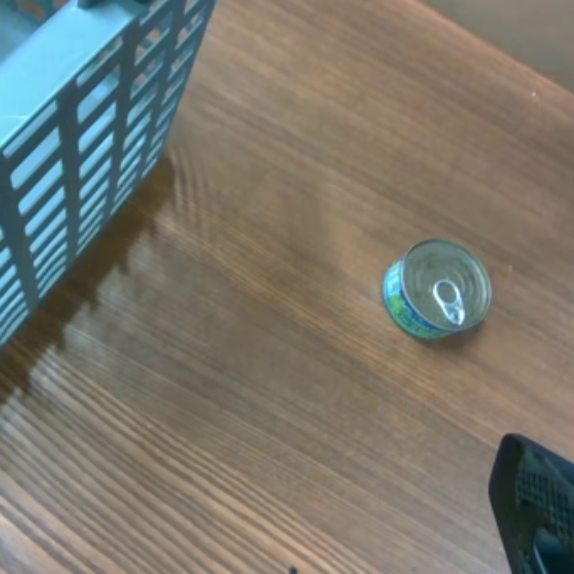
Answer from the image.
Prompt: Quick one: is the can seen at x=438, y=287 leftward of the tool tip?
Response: No

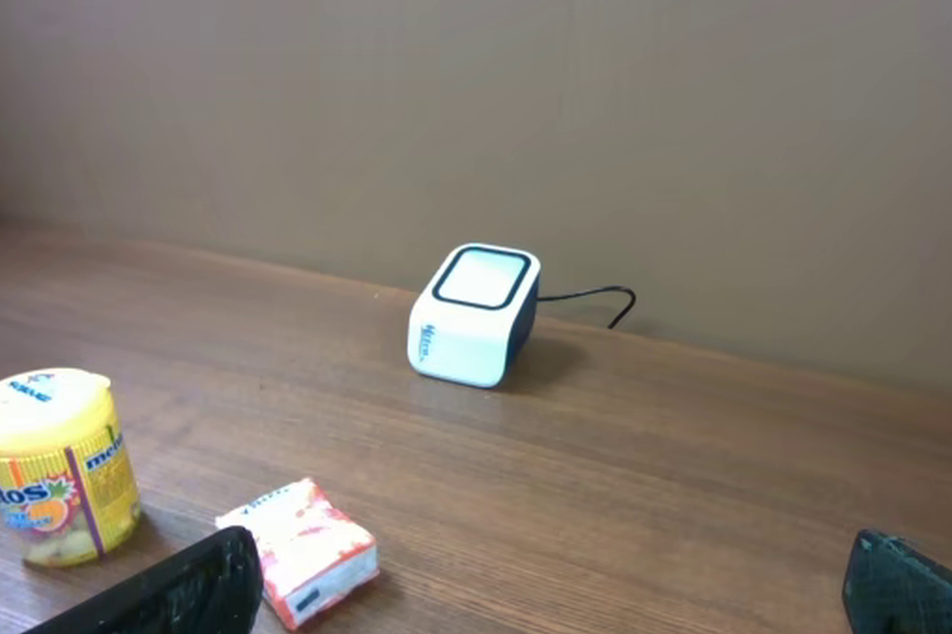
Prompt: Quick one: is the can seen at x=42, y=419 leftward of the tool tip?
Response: Yes

